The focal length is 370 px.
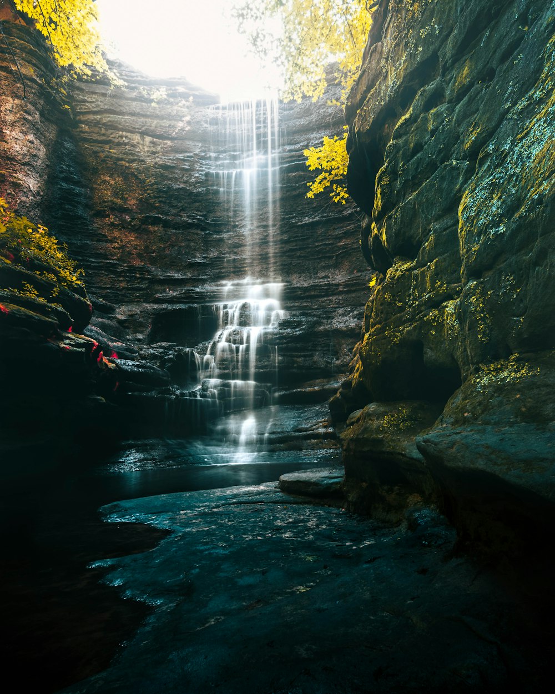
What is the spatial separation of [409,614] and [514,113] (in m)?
4.87

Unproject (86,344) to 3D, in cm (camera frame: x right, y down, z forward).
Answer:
(-638, -8, 1239)

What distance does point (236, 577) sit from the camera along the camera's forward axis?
133 inches

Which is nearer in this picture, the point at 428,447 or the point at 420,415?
the point at 428,447

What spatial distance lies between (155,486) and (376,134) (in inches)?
375

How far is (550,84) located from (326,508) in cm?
574

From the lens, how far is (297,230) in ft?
86.6

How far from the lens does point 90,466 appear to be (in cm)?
1230

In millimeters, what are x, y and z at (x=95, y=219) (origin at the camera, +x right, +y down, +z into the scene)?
(-12162, -8560, 24766)

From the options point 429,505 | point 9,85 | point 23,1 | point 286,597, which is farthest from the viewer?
point 9,85

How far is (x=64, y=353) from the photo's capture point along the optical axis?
11.5m

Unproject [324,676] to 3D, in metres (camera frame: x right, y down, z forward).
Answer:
(0.24, 1.66, 1.86)

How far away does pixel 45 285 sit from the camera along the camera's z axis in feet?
38.9

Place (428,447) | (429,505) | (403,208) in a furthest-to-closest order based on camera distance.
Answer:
1. (403,208)
2. (429,505)
3. (428,447)

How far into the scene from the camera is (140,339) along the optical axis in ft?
71.1

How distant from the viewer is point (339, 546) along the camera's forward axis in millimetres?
3908

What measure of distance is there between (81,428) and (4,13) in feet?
76.1

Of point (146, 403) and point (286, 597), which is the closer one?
point (286, 597)

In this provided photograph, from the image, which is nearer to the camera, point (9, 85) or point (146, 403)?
point (146, 403)

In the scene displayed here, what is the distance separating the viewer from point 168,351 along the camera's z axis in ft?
66.5

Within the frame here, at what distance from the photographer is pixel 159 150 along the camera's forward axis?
28.7m

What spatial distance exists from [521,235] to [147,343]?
20724 mm

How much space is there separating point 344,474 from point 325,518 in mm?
1066
